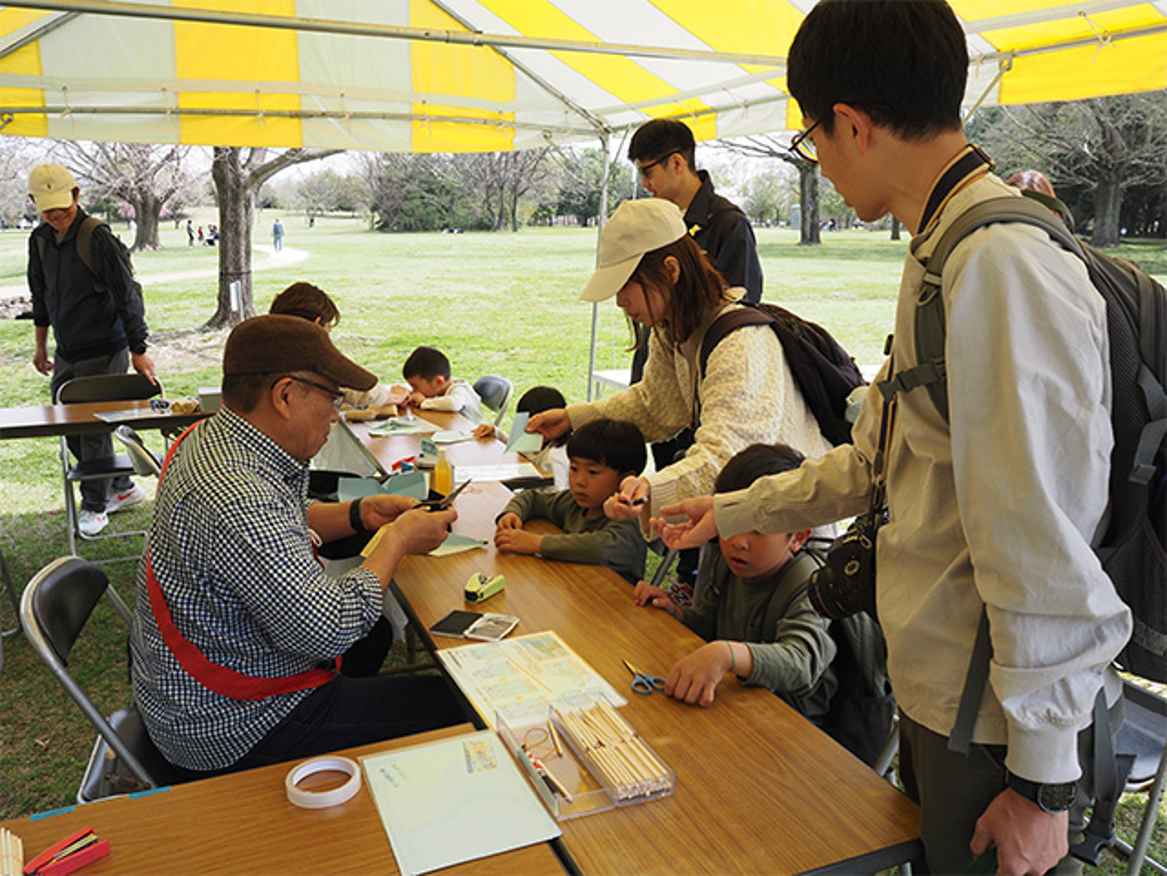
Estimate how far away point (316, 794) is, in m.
1.33
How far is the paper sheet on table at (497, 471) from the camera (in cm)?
344.7
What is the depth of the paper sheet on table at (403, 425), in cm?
432.0
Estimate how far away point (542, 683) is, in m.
1.73
